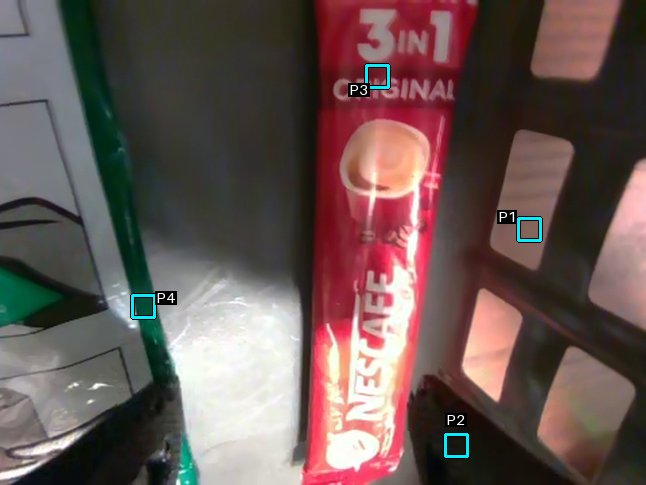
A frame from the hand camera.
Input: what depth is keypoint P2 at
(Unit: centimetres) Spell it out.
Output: Seven centimetres
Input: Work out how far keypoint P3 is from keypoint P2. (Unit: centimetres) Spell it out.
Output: Seven centimetres
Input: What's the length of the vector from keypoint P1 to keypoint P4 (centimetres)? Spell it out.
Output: Eight centimetres
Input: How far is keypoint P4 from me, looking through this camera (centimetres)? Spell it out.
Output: Nine centimetres
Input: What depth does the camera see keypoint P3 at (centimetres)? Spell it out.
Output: Eight centimetres
